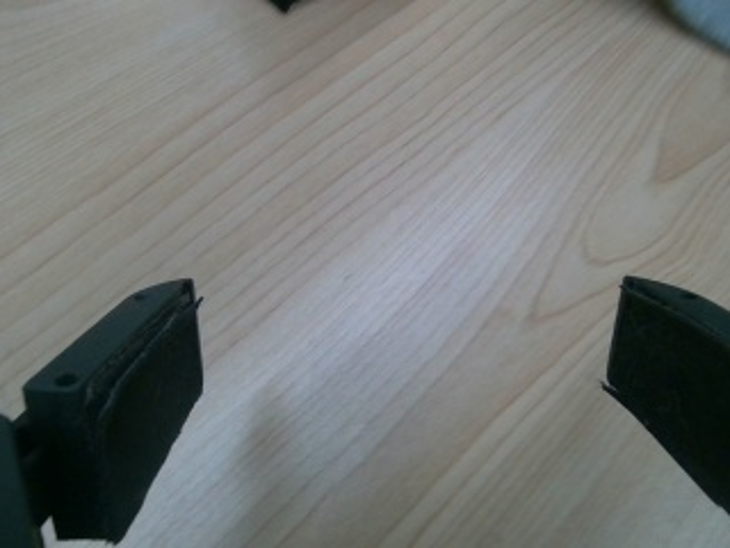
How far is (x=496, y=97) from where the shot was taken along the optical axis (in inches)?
7.36

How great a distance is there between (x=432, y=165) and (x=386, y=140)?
19mm

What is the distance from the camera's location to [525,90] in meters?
0.189

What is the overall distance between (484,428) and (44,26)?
0.742 feet

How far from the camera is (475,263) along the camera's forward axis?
6.26 inches

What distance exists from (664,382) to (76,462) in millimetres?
87

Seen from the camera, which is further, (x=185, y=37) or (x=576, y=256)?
(x=185, y=37)

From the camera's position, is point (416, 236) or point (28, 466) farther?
point (416, 236)

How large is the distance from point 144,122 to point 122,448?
0.145m

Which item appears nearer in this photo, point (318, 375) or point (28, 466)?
point (28, 466)

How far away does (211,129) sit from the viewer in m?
0.178

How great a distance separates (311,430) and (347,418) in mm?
11

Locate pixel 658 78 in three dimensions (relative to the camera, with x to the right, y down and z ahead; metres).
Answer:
(0.113, -0.075, 0.193)

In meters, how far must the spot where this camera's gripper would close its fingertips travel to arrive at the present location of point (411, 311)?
0.039

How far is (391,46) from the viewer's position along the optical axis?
19.6 cm

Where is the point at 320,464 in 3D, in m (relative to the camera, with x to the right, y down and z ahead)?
(-0.012, 0.051, 0.133)

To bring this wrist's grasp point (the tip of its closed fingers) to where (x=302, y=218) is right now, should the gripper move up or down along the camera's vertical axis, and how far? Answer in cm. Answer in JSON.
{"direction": "up", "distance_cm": 2.6}

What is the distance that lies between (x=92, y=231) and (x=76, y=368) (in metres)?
0.113

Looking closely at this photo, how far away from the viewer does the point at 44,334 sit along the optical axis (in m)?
0.146

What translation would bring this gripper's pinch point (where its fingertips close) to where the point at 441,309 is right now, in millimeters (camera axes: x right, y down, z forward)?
(17, 3, 39)

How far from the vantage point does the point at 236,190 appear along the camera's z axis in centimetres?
16.8

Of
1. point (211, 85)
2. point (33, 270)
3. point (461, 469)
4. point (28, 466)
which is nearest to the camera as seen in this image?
point (28, 466)

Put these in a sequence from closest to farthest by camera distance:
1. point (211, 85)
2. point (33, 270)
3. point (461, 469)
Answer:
point (461, 469)
point (33, 270)
point (211, 85)

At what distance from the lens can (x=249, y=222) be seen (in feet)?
0.534

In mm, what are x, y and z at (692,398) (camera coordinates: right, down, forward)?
(49, 19, 75)

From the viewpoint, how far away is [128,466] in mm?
68

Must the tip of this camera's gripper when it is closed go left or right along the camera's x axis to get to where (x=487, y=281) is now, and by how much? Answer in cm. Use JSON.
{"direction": "right", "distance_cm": 3.2}
